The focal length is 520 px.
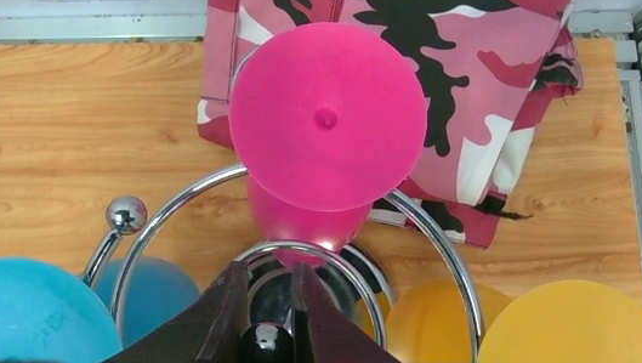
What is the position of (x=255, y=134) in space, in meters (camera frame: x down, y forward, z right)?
(-0.017, 0.195, -0.025)

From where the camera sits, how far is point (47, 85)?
1.472 feet

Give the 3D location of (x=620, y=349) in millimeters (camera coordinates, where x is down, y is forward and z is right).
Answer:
(60, 188, 106)

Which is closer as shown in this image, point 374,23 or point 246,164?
point 246,164

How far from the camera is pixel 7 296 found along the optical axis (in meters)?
0.159

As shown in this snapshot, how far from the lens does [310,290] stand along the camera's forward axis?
4.48 inches

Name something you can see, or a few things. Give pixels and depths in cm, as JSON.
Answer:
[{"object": "pink camouflage cloth", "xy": [498, 26], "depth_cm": 38.9}]

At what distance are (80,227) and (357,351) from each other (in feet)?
1.309

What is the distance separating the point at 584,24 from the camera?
510 millimetres

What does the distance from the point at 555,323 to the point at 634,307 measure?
0.094ft

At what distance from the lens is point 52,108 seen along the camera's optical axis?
1.458 ft

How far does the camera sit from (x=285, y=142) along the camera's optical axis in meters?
0.197

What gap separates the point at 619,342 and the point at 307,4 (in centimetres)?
29.9

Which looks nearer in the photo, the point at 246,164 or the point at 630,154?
the point at 246,164

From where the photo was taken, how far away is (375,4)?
1.274ft

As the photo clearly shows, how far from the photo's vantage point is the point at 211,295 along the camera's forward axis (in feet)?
0.363

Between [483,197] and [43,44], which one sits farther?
[43,44]

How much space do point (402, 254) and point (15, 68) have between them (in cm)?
37.5
